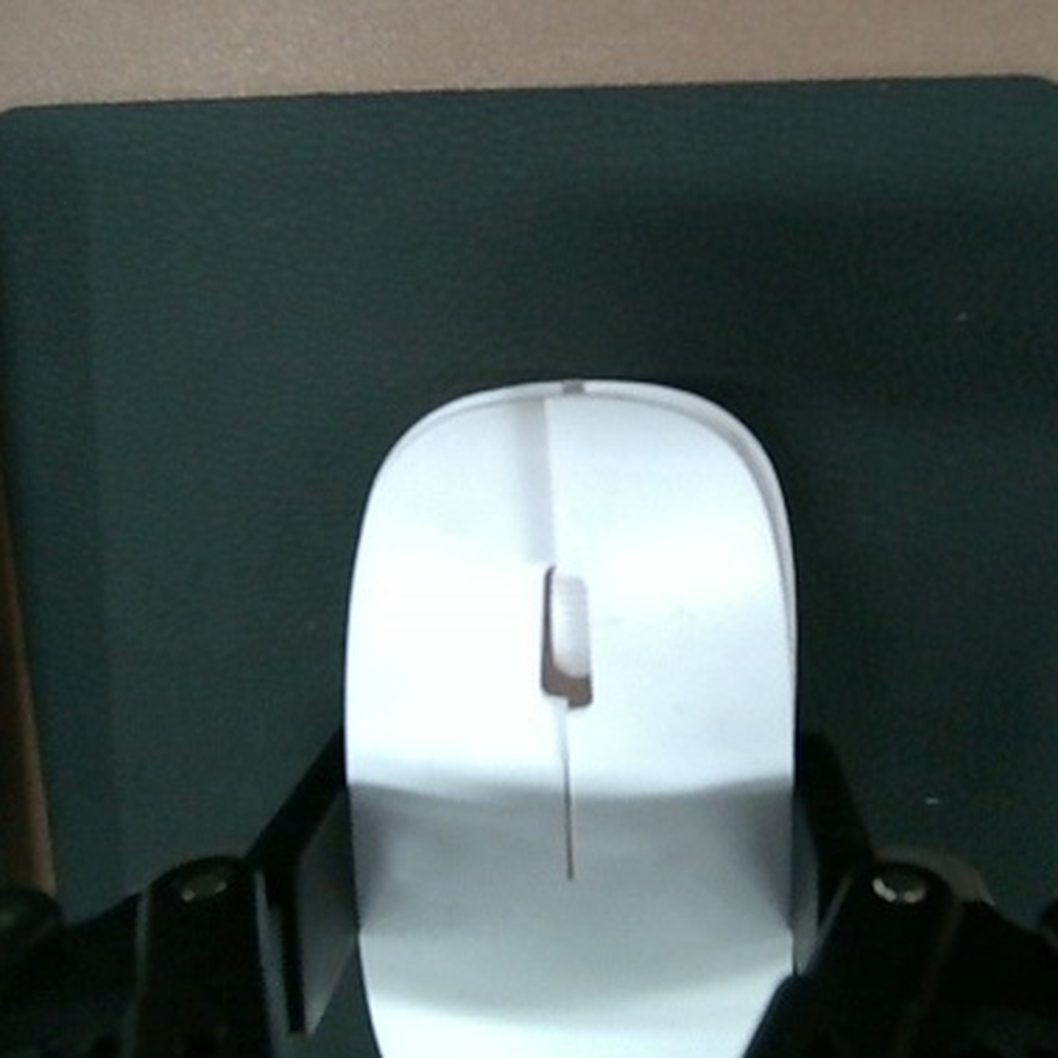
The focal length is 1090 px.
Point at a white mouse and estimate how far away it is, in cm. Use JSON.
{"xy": [568, 724], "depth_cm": 13.5}
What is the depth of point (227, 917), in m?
0.108
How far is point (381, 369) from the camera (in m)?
0.159
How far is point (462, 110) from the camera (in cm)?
15.2
